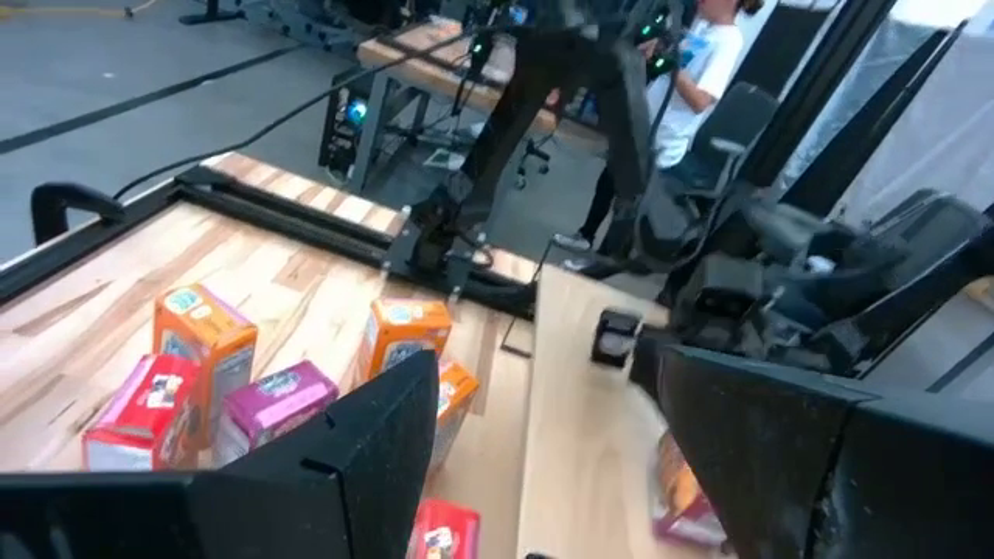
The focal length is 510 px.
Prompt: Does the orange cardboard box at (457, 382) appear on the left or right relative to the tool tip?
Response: Left, judging by the image.

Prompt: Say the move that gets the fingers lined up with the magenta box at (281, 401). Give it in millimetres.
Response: Move 172 mm left and 151 mm down to align with the magenta box at (281, 401).

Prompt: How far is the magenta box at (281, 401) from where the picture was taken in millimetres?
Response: Depth: 368 mm.

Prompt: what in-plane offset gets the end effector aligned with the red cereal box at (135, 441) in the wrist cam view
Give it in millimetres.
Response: Shift it 239 mm left and 143 mm down.

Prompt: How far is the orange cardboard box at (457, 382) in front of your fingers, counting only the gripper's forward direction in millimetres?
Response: Looks like 291 mm.

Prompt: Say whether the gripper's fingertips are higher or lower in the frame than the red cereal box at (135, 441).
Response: The gripper's fingertips are higher in the frame.

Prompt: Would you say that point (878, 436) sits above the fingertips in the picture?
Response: No.

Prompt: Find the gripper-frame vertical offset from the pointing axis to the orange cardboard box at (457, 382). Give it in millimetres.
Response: The up/down offset of the orange cardboard box at (457, 382) from the tool axis, in gripper coordinates, is 178 mm down.

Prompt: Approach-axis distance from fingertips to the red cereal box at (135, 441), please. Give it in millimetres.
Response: 161 mm in the pointing direction.

